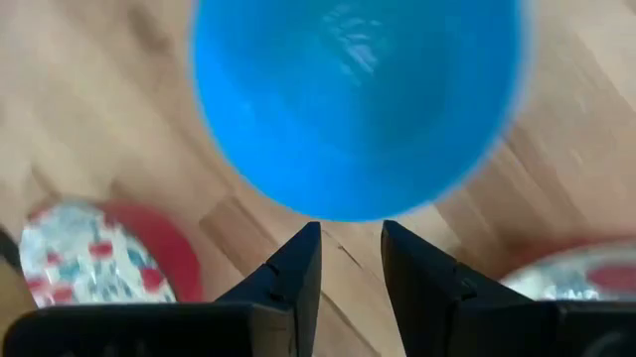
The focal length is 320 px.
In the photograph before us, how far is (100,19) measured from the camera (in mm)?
192

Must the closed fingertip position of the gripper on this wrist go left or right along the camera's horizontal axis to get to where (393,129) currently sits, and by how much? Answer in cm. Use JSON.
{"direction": "right", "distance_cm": 2.4}

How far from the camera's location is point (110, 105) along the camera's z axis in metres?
0.209

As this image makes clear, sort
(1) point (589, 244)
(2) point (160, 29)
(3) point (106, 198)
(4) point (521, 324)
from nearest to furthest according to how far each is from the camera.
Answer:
(4) point (521, 324), (1) point (589, 244), (2) point (160, 29), (3) point (106, 198)

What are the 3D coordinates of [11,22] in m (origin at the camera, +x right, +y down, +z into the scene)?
(-0.207, -0.105, 0.212)

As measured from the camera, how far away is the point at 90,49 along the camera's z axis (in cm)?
20.0

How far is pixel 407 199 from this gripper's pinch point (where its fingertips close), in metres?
0.035

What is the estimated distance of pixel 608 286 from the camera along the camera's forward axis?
152mm

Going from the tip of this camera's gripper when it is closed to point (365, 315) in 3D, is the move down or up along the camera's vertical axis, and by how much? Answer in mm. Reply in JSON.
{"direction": "down", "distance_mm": 67}

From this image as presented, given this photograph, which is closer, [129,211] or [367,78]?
[367,78]

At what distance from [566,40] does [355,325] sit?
0.611ft

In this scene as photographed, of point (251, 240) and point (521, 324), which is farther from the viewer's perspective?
point (251, 240)

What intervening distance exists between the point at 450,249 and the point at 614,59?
0.108 m

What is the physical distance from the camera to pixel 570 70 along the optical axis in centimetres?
13.3

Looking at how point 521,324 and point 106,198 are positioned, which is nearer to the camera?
point 521,324

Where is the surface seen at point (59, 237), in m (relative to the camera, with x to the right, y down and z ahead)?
(-0.168, 0.037, 0.202)

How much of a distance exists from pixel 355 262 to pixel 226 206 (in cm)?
8.9

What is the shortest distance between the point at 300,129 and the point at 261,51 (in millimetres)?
43

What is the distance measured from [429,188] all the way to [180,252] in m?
0.154

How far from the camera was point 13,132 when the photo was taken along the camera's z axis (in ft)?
0.805

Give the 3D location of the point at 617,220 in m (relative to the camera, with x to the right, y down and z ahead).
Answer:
(0.134, 0.019, 0.145)

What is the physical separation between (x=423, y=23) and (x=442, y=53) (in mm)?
16

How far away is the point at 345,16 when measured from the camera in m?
0.151

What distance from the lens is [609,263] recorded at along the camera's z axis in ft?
0.495

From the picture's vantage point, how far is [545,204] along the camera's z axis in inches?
5.97

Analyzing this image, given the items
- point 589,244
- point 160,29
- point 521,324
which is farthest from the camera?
point 160,29

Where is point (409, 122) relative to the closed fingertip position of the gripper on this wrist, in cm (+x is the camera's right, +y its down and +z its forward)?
(3.1, -4.6, 4.6)
